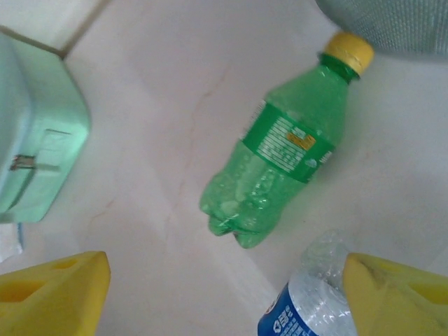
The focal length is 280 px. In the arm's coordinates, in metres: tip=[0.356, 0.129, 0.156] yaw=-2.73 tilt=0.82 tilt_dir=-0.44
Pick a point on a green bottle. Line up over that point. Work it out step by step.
Green bottle: at (280, 164)
Going straight down, the gripper lands at: (331, 230)
Error right in the image ≈ -0.016 m
Error up in the image ≈ 0.044 m
Image right, in the arm's axes = (cos(yaw), sin(yaw)) = (cos(-2.73), sin(-2.73)) = (-0.916, -0.400)
Image up, in the arm's axes = (-sin(yaw), cos(yaw)) = (0.400, -0.916)
Move = error right × image right + error up × image up = -0.016 × (-0.916, -0.400) + 0.044 × (0.400, -0.916) = (0.032, -0.034) m
Target = tip + move = (0.356, 0.129) + (0.032, -0.034) = (0.388, 0.095) m
Distance to move = √(0.032² + (-0.034)²) = 0.047 m
Lined up to begin with (within 0.02 m)? 0.047 ≥ 0.02, so no
